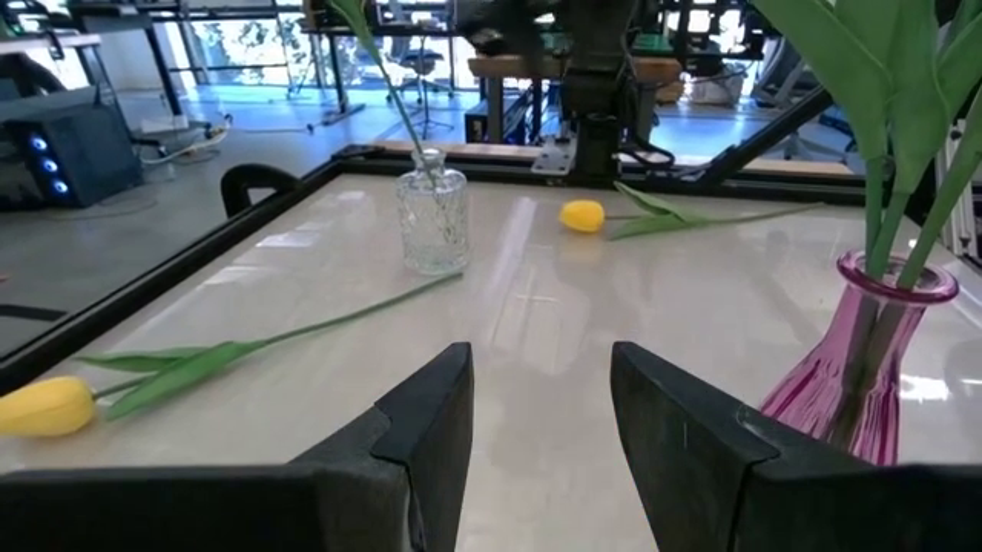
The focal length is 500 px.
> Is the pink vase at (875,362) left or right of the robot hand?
right
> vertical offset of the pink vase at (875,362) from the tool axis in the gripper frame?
3.5 centimetres down
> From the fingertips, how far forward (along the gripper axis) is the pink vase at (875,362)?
6.4 centimetres
